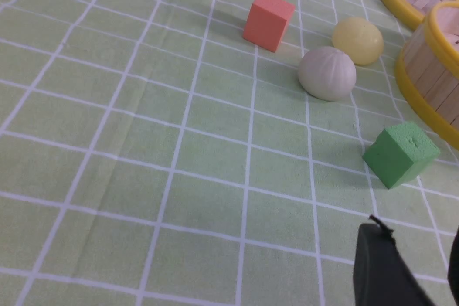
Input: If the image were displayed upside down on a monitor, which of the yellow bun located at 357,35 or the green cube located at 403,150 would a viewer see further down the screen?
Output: The yellow bun.
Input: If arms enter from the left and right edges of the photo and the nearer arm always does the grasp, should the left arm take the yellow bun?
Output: No.
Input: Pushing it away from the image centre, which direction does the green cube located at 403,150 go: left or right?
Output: Right.
